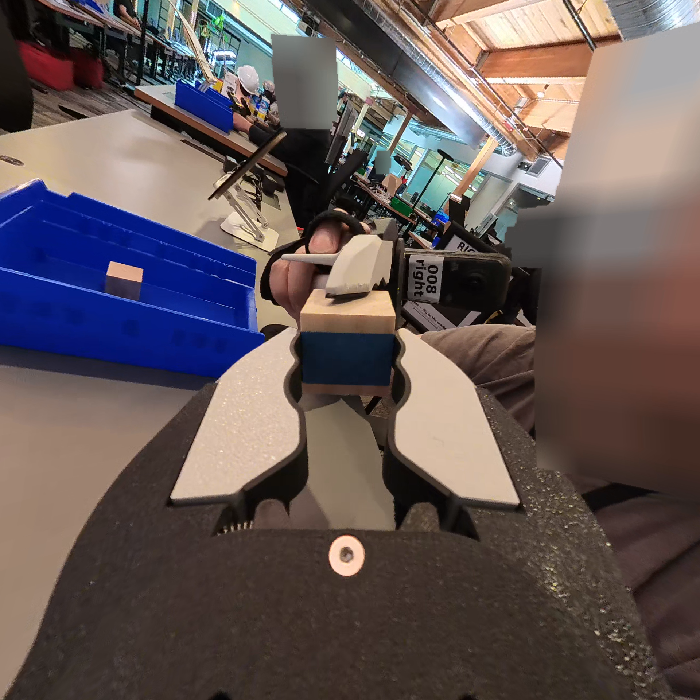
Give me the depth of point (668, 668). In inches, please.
The picture puts point (668, 668) at a depth of 8.2 inches.
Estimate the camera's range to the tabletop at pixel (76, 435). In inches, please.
From where the picture was taken, the tabletop at pixel (76, 435) is about 10.8 inches away.
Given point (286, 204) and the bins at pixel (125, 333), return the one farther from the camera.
From the camera's viewpoint, the farther of point (286, 204) and the bins at pixel (125, 333) is point (286, 204).
